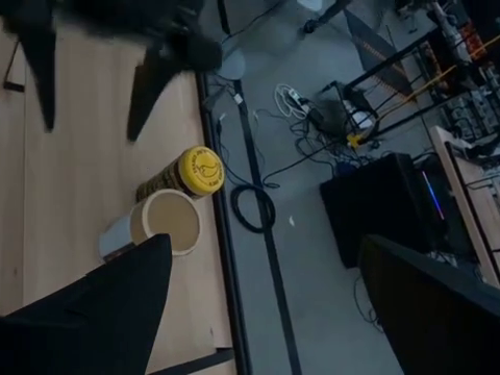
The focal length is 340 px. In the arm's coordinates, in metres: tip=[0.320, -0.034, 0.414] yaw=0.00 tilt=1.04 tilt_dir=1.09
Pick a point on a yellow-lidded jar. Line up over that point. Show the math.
Yellow-lidded jar: at (194, 175)
Going straight down, the gripper lands at: (18, 339)
Gap right in the picture ≈ 0.071 m
Gap up in the picture ≈ 0.132 m
Picture right, in the arm's axes = (cos(yaw), sin(yaw)) = (cos(0.00), sin(0.00)) = (1.000, 0.000)
Picture up, in the arm's axes = (-sin(yaw), cos(yaw)) = (0.000, 1.000)
Move = gap right × picture right + gap up × picture up = 0.071 × (1.000, 0.000) + 0.132 × (0.000, 1.000) = (0.071, 0.132) m
New position = tip + move = (0.320, -0.034) + (0.071, 0.132) = (0.391, 0.098) m
Distance to move = √(0.071² + 0.132²) = 0.150 m
Lined up before moving (within 0.02 m)? 0.150 ≥ 0.02, so no
